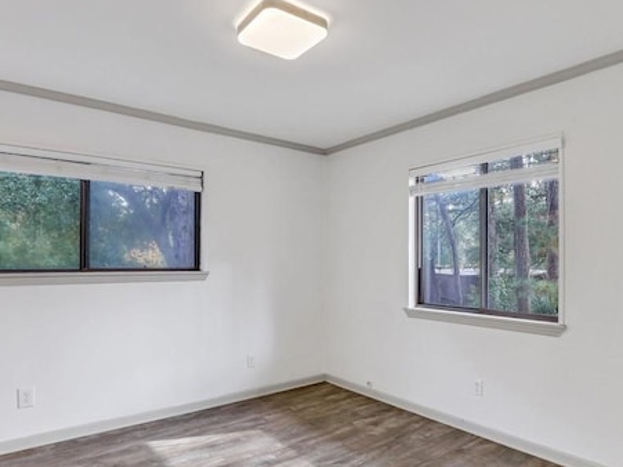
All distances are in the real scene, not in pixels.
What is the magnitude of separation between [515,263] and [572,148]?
831mm

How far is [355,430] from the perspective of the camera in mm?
3092

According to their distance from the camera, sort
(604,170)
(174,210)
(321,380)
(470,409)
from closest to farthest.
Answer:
(604,170)
(470,409)
(174,210)
(321,380)

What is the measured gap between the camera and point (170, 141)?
353 centimetres

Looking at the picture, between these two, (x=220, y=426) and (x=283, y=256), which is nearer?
(x=220, y=426)

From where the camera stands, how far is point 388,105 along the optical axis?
10.6 ft

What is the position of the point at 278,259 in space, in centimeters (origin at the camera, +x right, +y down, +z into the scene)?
(-32, 26, 412)

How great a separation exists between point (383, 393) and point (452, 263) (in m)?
1.34

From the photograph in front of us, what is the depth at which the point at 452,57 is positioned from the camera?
247cm

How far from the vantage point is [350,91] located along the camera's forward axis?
2988mm

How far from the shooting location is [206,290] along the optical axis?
3.65 meters

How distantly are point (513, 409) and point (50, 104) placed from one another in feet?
12.5

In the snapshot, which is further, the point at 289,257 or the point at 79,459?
the point at 289,257

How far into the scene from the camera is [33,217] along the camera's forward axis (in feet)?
9.88

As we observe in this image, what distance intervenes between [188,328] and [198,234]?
809 mm

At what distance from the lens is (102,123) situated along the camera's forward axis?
3220 mm

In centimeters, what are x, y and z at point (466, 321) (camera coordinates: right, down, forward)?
(116, 66, 310)

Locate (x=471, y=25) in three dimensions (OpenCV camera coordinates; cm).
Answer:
(80, -104, 214)

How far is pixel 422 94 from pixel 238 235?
196cm

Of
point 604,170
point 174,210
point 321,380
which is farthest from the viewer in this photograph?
point 321,380

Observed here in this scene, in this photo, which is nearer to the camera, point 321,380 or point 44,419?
point 44,419

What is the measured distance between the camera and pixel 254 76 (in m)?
2.77

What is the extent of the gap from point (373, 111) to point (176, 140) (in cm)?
163
